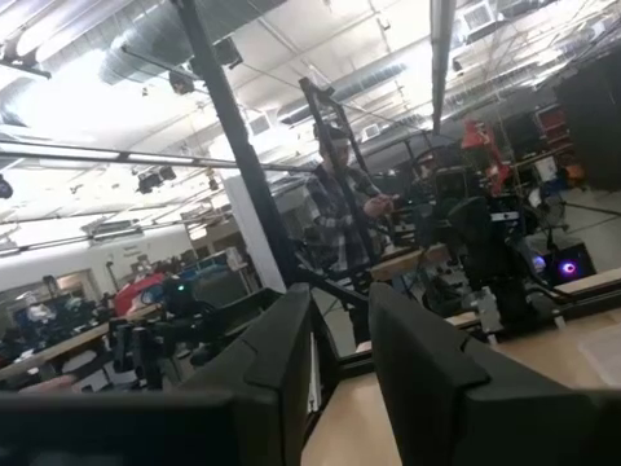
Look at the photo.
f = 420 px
Measured from the camera, the spot at (x=607, y=203) sits behind the spot at (x=146, y=127) by 0.79 meters.
Measured from the camera, the spot at (x=299, y=128) sits behind the spot at (x=417, y=366) by 5.01 meters.
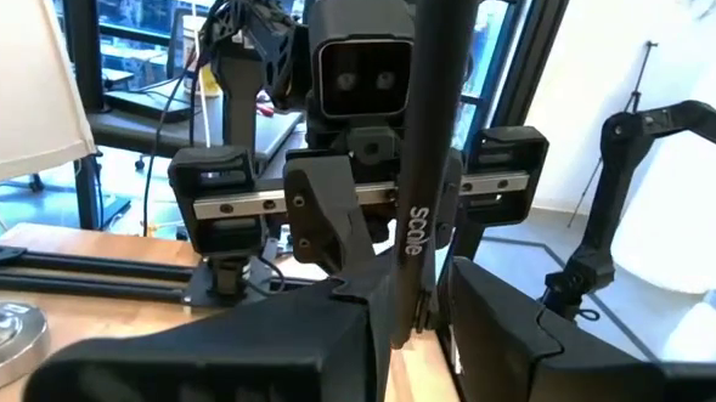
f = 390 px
Measured from the camera, the spot at (x=546, y=214) sits behind the spot at (x=484, y=362) by 3.54 meters.
Measured from the camera, the spot at (x=708, y=306) sits behind the spot at (x=327, y=84) by 2.45 meters.
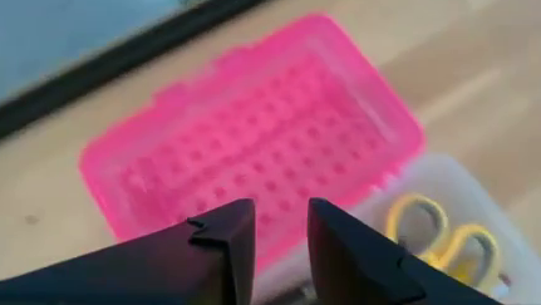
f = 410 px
Measured from the camera, the spot at (x=492, y=134) sits behind the spot at (x=123, y=219) by 0.05 meters.
